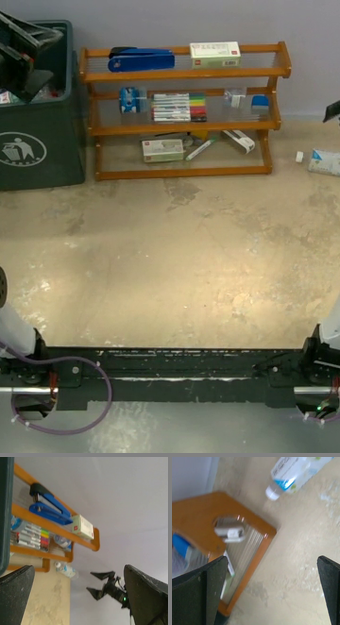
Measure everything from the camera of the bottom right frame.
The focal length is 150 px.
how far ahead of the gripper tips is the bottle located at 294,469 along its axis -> ~159 millimeters
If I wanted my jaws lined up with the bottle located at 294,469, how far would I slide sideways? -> right by 34 millimeters
